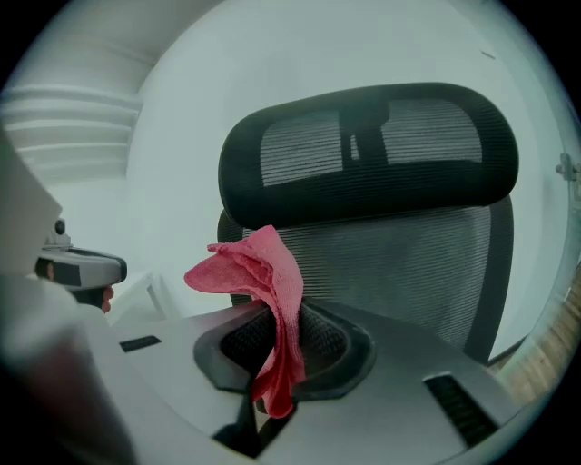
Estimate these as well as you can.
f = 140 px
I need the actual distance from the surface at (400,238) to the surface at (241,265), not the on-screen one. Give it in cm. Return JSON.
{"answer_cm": 17.7}
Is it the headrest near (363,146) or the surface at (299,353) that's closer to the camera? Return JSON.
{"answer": "surface at (299,353)"}
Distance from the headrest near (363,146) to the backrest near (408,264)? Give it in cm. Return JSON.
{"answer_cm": 14.9}
